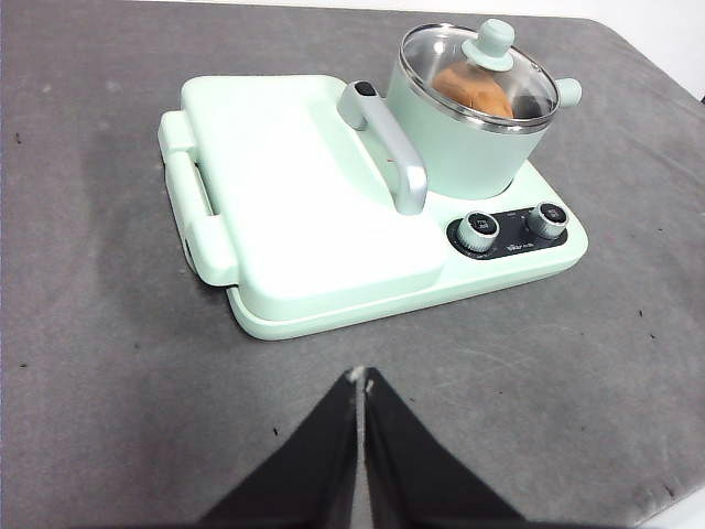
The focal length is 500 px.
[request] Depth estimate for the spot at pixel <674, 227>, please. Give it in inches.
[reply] 25.1 inches
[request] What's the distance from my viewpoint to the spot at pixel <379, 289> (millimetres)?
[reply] 367 millimetres
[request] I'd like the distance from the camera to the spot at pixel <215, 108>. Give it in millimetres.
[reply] 429 millimetres
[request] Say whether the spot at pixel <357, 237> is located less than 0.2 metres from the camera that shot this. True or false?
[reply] False
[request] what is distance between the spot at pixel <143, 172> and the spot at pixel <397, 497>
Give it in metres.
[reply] 0.477 metres
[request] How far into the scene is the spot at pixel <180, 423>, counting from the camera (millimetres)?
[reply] 349 millimetres
